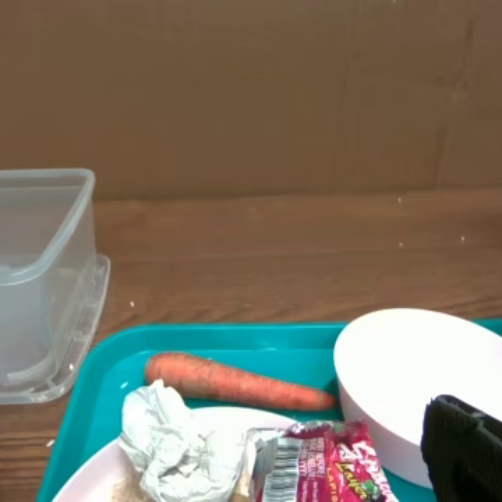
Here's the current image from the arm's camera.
Prompt: Relative to the gripper's current aim, how far over and up or down is the pale plate at (101,473)?
A) left: 0.059 m, down: 0.147 m B) left: 0.059 m, up: 0.147 m C) right: 0.059 m, up: 0.147 m D) right: 0.059 m, down: 0.147 m
Response: A

Prompt: Find the gripper displacement, left-right and up-down in the camera view, that aligns it with the red shiny snack wrapper at (317,466).
A) left: 0.051 m, up: 0.110 m B) left: 0.051 m, down: 0.110 m C) right: 0.051 m, down: 0.110 m D) right: 0.051 m, up: 0.110 m
Response: C

Prompt: Please estimate the fingertips' distance from the white tissue at (187,462).
A) 0.357 m B) 0.230 m C) 0.095 m D) 0.148 m
Response: D

Prompt: Along the approach direction, how far is the pale plate at (101,473) past the fingertips?
A) 0.099 m B) 0.177 m
Response: A

Prompt: Distance from the end of the fingers to the orange carrot at (202,378), please.
A) 0.325 m B) 0.511 m C) 0.207 m
Response: C

